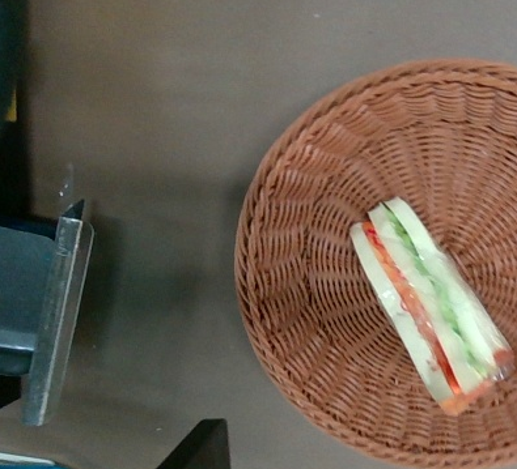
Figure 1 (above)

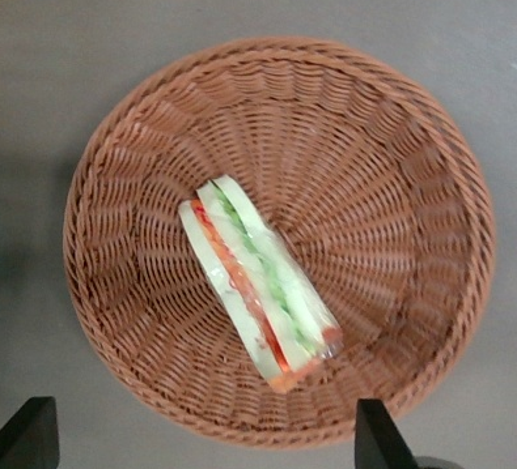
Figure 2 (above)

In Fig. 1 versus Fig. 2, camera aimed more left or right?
left
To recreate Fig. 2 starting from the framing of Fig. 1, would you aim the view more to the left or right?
right
